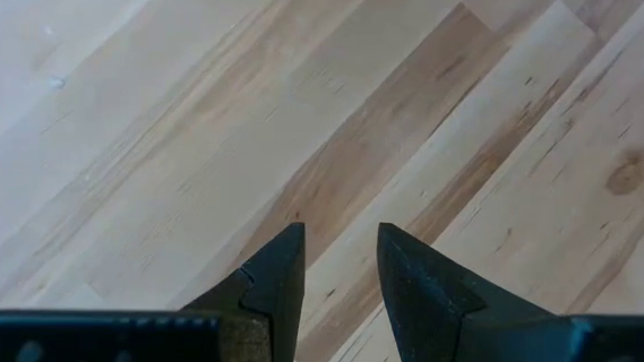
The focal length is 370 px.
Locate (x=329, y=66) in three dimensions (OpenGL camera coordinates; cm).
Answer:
(0.5, 7.0, -22.3)

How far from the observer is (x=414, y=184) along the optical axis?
0.222 metres

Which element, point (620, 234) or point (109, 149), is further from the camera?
point (620, 234)

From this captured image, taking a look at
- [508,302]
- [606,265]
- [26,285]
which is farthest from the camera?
[606,265]

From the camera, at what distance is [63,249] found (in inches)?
7.84

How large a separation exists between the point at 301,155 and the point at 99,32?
0.140 m

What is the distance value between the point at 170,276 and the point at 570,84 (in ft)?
0.902

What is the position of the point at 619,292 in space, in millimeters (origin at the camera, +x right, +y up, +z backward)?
(185, -69, -231)

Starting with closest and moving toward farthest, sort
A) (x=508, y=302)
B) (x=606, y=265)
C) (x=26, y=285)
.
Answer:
(x=508, y=302) < (x=26, y=285) < (x=606, y=265)

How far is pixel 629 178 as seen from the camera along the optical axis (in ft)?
0.779

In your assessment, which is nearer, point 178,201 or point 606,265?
point 178,201

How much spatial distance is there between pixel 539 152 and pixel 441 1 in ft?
0.373

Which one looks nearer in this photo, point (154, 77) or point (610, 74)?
point (154, 77)

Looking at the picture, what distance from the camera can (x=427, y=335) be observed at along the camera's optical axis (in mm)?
74

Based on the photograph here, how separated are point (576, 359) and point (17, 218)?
0.829 feet

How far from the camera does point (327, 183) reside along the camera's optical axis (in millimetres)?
217

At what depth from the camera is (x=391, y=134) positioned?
0.223m

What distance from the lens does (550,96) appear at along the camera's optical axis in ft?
0.775

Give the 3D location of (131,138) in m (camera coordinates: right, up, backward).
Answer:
(-0.110, 0.024, -0.207)

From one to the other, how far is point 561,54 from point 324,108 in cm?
16.1

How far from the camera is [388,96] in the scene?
0.738 feet

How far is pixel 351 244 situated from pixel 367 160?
2.01 inches

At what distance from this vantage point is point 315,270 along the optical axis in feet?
0.698
